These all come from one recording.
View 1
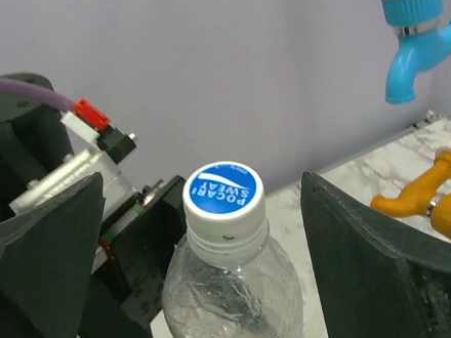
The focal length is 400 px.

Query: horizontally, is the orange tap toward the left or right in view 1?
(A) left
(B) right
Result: B
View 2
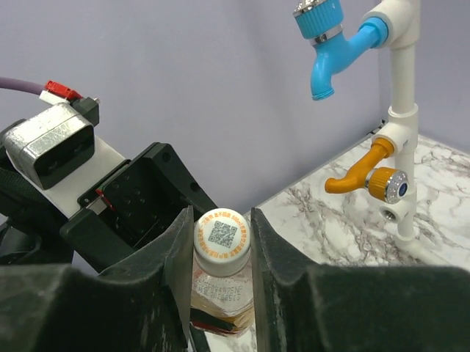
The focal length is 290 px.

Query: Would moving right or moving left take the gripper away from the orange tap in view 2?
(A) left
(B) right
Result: A
